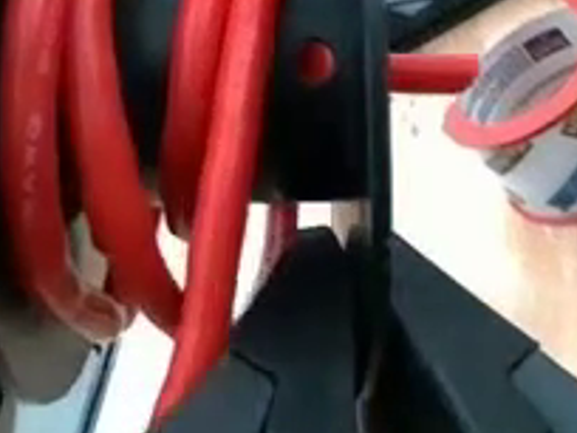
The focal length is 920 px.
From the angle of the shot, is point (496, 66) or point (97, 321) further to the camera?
point (496, 66)

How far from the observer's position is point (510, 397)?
66mm

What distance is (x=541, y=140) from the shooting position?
1.241 ft

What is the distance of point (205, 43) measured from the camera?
0.319 ft

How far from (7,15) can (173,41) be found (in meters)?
0.018

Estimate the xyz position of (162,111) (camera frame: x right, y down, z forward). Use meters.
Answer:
(-0.014, -0.012, 0.102)

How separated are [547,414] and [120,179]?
2.02 inches

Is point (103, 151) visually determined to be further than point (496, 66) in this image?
No

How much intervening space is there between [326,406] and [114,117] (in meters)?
0.044

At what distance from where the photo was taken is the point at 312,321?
0.077 metres

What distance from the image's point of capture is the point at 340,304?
0.080 metres

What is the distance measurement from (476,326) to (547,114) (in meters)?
0.314

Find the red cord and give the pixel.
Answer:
(114, 114)

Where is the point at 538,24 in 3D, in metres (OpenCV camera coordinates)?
(0.121, -0.093, 0.436)

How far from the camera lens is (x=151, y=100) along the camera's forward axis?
0.102m

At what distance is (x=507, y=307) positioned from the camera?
15.96 inches

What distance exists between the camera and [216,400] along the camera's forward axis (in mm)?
65
